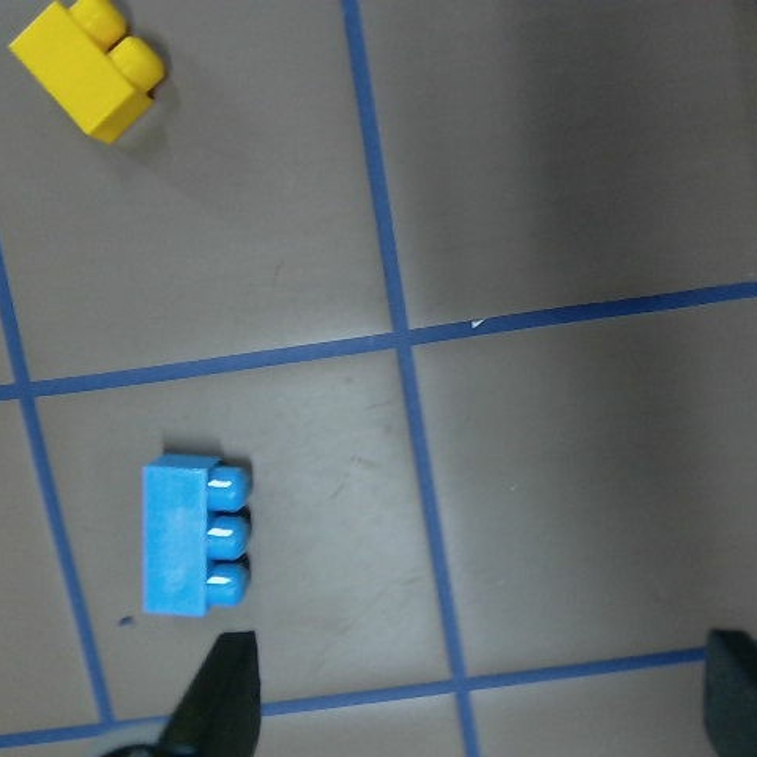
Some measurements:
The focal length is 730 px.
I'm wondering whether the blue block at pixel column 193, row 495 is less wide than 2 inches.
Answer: No
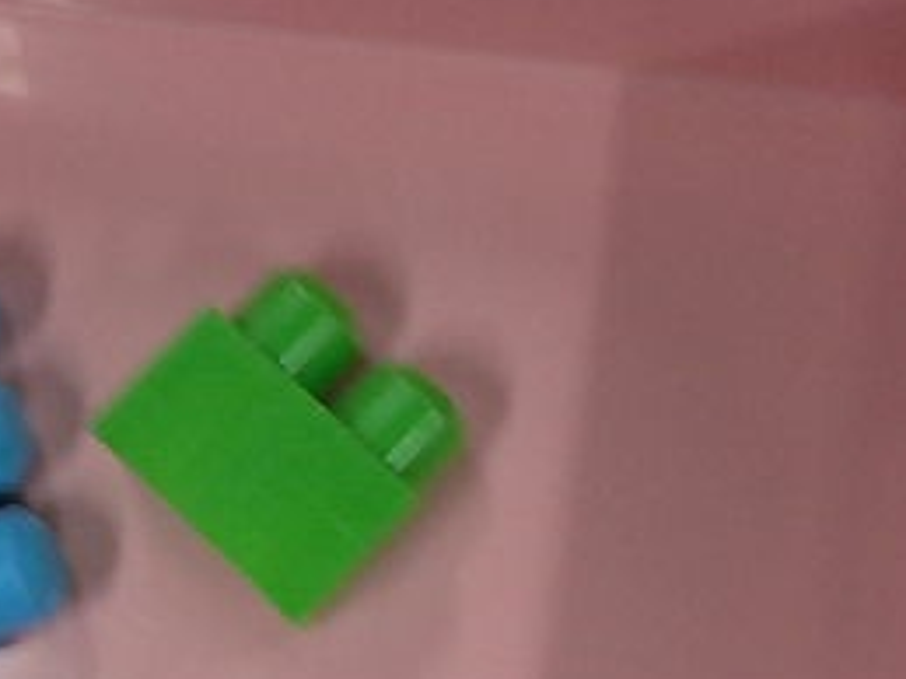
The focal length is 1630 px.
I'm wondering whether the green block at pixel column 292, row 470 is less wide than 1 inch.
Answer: No
